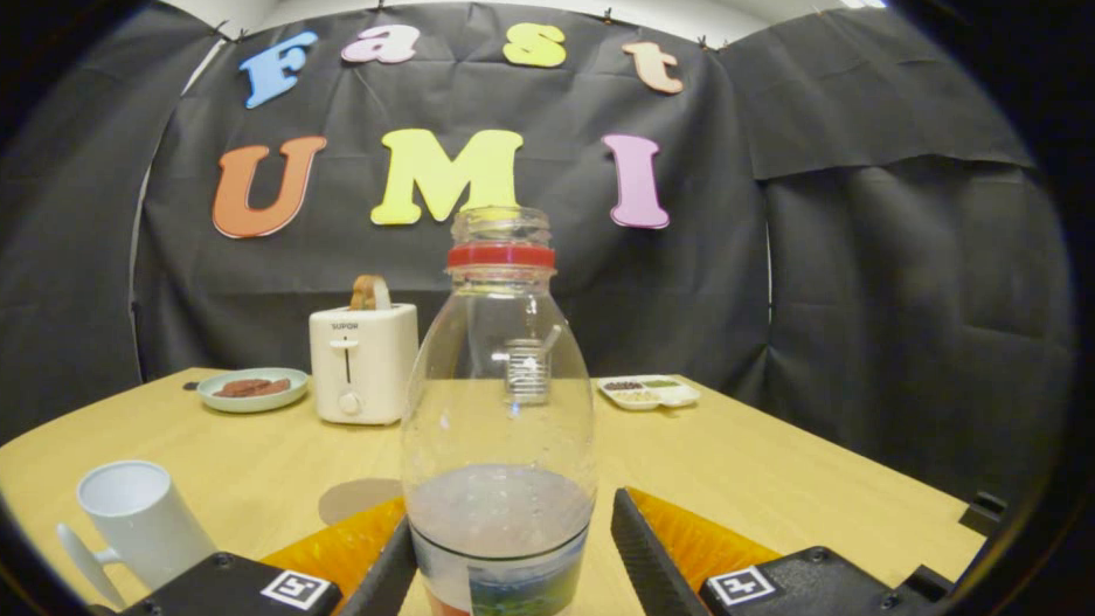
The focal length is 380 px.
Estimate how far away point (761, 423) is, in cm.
44.6
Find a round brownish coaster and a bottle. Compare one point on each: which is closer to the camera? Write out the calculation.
Round brownish coaster: pixel (362, 493), depth ~ 29.5 cm
Bottle: pixel (498, 423), depth ~ 9.7 cm
Compare the depths: 9.7 < 29.5
Closer: bottle
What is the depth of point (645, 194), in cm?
82.4
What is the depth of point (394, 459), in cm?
36.8
